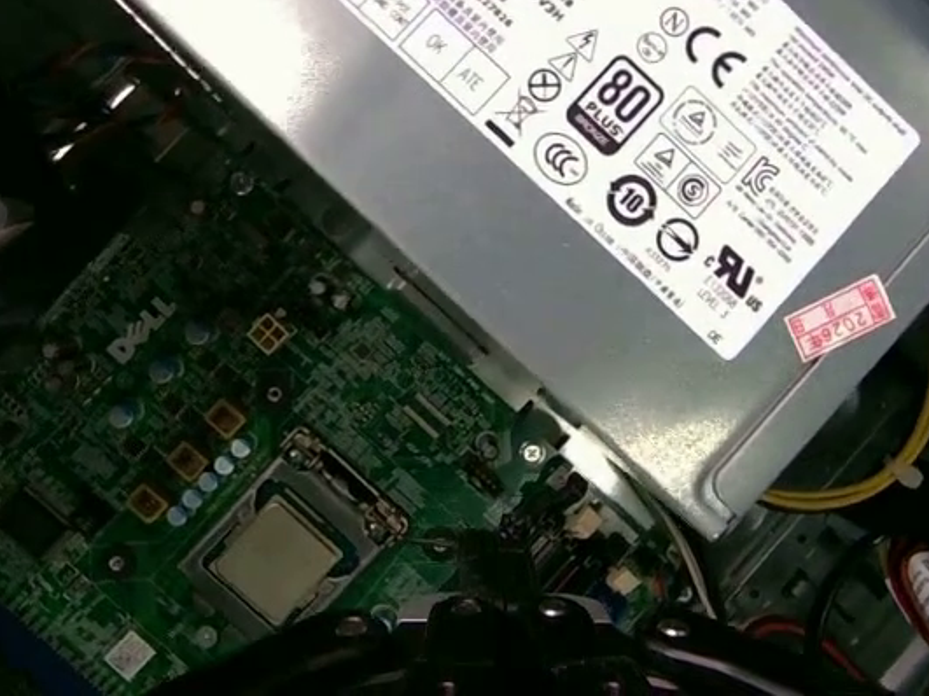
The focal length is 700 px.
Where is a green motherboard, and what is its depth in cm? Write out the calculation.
Pixel: (231, 443)
Edge pixels: (57, 653), (395, 294)
Size in pixels = sqrt((395 - 57)^2 + (653 - 294)^2) = 493 px
True size ≈ 16.1 cm
Distance = focal length * true size / size in pixels = 700 * 16.1 / 493 = 22.9 cm
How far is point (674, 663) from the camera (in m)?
0.10
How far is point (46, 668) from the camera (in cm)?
21.7
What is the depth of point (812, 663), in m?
0.10
